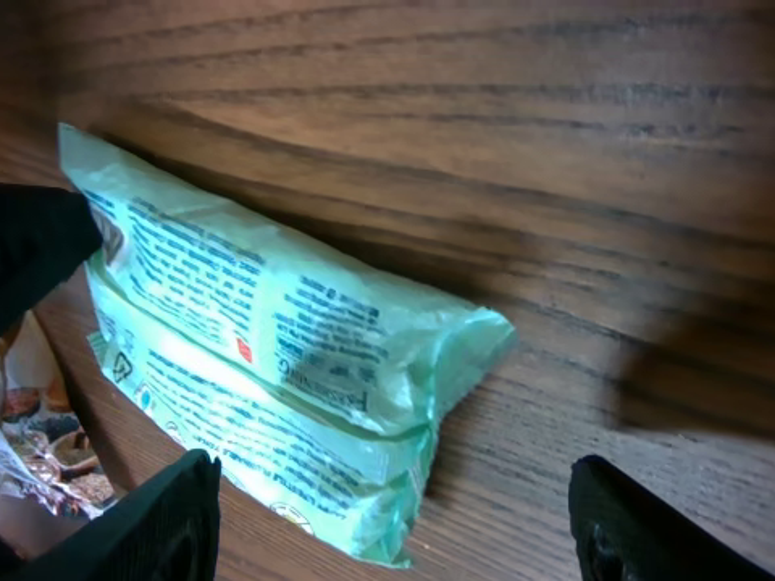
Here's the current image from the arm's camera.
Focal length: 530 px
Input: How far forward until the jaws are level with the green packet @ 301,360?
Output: 21 mm.
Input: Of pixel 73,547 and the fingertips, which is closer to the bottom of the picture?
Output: Pixel 73,547.
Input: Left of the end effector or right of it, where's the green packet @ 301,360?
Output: Left.
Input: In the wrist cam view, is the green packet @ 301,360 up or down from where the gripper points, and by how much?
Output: Up by 12 mm.
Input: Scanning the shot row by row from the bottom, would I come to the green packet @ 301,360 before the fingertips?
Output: No.
